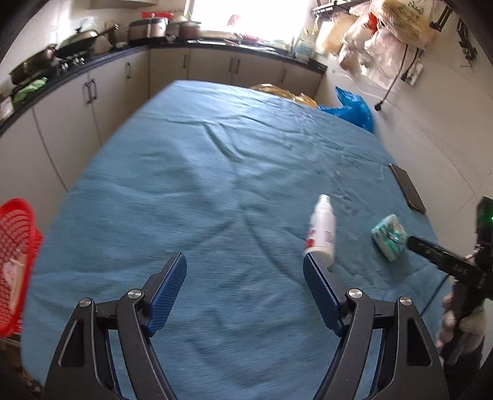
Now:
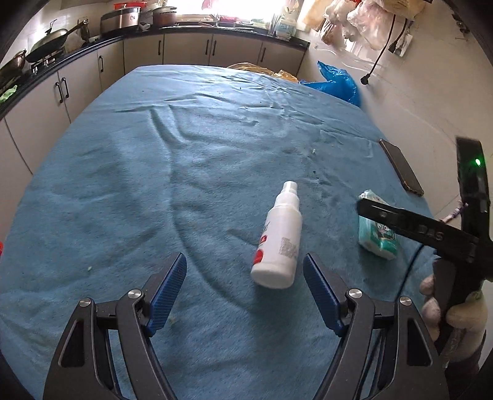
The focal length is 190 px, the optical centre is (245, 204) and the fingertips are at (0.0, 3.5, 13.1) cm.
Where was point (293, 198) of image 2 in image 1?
[328, 206]
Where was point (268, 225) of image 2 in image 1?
[314, 223]
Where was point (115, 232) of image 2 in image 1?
[194, 223]
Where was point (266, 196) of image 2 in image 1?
[306, 205]
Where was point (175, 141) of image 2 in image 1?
[233, 155]
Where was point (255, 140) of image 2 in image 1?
[294, 161]
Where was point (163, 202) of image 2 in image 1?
[233, 203]
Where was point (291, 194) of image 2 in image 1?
[327, 204]
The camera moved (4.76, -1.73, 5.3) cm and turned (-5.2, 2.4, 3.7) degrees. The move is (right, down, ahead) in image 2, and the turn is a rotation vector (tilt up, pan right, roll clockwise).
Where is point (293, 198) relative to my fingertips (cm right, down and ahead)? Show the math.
In image 1: (328, 206)
Lens distortion: too large to triangulate
Depth by eye ≈ 15.5 cm
Right of the camera = (x − centre x) × depth ÷ focal length = (293 − 245) × 15.5 ÷ 190 = 3.9 cm
Down from the camera = (y − centre y) × depth ÷ focal length = (198 − 204) × 15.5 ÷ 190 = -0.5 cm
From the fingertips = (right, down, depth) − fingertips = (3.9, -0.5, 15.5) − (0.0, 3.5, 13.1) = (3.9, -4.0, 2.4) cm
Between the fingers? no
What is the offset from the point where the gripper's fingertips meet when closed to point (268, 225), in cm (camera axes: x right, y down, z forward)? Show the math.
In image 1: (314, 223)
Lens distortion: too large to triangulate
Depth by eye ≈ 13.7 cm
Right of the camera = (x − centre x) × depth ÷ focal length = (268 − 245) × 13.7 ÷ 190 = 1.7 cm
Down from the camera = (y − centre y) × depth ÷ focal length = (225 − 204) × 13.7 ÷ 190 = 1.5 cm
From the fingertips = (right, down, depth) − fingertips = (1.7, 1.5, 13.7) − (0.0, 3.5, 13.1) = (1.7, -2.0, 0.6) cm
Between the fingers? maybe
